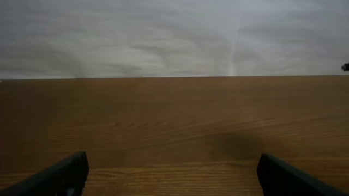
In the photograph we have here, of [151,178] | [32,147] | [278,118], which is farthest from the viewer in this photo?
[278,118]

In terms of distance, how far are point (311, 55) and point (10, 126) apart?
0.946 m

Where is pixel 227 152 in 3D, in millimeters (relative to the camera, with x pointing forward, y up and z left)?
(336, -103, -109)

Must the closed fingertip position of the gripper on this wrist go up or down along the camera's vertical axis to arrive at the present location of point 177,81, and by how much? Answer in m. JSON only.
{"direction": "up", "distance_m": 0.094}

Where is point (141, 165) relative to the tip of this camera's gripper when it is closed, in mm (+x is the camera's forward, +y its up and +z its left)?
(212, -81, 51)

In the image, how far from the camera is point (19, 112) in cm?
44.8

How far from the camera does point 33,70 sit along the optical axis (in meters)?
0.612

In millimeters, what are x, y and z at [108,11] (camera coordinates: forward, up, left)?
(538, 267, 191)

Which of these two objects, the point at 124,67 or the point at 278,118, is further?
the point at 124,67

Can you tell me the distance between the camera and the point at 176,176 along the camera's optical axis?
289mm

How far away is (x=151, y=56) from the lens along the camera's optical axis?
61.7cm

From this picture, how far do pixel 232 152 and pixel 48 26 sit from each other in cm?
63.4

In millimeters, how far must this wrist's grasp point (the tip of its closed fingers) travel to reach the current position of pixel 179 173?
218

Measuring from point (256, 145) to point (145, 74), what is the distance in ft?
1.438

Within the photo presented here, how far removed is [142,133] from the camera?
0.382 m

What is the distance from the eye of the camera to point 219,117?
0.436 meters

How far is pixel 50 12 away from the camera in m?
0.527

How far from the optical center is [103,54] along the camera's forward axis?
60.1 centimetres

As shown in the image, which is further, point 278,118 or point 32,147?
point 278,118

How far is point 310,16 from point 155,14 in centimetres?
51.2

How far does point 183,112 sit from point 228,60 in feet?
1.016

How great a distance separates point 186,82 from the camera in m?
0.614

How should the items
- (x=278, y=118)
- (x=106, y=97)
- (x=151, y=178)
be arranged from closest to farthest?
(x=151, y=178), (x=278, y=118), (x=106, y=97)

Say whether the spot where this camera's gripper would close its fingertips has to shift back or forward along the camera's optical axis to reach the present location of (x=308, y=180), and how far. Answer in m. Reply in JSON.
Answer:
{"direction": "back", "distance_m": 0.031}

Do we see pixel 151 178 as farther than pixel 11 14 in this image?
No

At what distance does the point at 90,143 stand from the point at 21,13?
47.7cm

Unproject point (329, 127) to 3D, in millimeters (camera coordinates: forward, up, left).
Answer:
(401, -67, -364)
